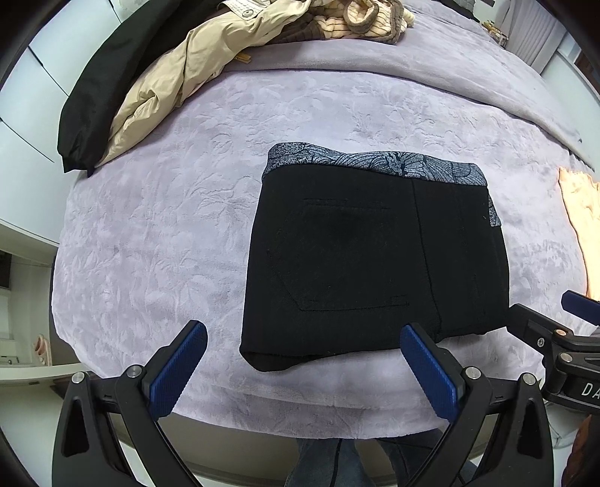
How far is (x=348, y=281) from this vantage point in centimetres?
19.8

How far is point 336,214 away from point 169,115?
38.3 cm

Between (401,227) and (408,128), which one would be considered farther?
(408,128)

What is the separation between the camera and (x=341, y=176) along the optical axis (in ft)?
0.700

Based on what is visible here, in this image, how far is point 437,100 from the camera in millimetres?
303

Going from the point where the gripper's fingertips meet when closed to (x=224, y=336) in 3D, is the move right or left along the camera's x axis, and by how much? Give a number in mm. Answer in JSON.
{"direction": "left", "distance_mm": 85}

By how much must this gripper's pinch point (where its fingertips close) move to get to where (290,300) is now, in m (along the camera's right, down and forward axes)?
(-0.009, 0.004, 0.065)

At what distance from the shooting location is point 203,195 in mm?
286

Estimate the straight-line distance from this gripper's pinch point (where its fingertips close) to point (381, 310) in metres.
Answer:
0.094

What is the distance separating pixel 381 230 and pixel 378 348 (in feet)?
0.357

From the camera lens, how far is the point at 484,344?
0.219m

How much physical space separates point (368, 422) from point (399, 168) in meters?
0.279

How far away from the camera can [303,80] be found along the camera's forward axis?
0.327m

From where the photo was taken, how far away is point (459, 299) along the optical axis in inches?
7.36

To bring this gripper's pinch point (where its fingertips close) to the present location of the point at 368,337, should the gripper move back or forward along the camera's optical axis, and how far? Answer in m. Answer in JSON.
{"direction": "forward", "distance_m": 0.057}

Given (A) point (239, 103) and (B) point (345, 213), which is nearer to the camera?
(B) point (345, 213)

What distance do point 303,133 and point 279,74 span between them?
173 mm

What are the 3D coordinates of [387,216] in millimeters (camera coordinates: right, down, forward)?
(82, -37, 208)

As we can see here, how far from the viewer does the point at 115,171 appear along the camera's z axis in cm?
30.6

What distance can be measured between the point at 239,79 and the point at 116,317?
1.500 feet

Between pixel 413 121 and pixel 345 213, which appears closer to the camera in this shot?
pixel 345 213

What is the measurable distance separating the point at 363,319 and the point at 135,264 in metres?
0.303

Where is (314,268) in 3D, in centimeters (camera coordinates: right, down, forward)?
(1.1, 1.2, 20.1)

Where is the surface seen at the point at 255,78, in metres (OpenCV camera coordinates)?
(-0.086, -0.329, 0.330)

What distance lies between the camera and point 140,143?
317 millimetres
